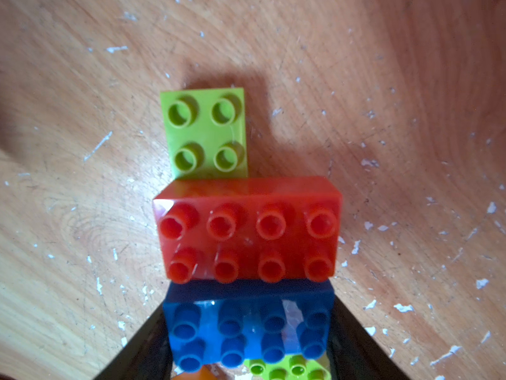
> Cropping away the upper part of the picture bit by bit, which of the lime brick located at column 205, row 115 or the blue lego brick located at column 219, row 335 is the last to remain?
the blue lego brick
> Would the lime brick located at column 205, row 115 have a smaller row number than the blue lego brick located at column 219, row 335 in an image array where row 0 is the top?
yes
